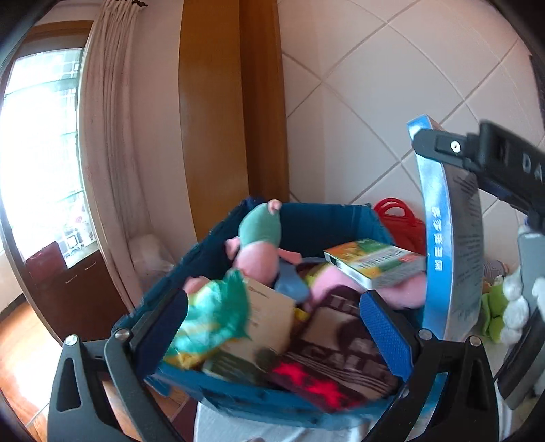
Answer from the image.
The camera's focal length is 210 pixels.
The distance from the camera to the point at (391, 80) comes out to 52 cm.
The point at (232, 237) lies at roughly 54 cm from the camera.
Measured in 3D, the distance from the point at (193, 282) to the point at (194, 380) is 16 cm.
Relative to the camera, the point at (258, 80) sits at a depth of 60 cm.
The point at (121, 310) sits 111 cm from the camera.
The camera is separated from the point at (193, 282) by 29 cm.
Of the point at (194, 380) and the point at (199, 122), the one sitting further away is the point at (199, 122).
